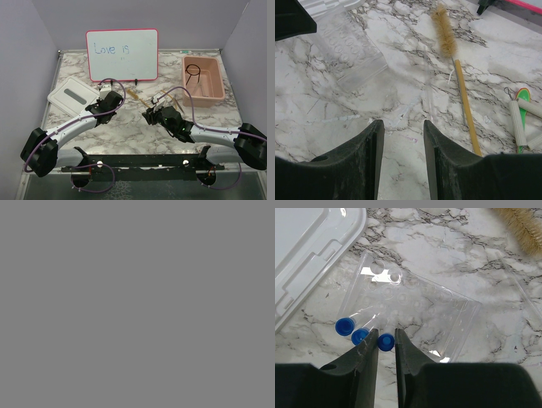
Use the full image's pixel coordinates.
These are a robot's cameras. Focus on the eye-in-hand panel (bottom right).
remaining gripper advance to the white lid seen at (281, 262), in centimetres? It's 8.8 cm.
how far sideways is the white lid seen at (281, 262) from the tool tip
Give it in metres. From here, 0.121 m to the left.
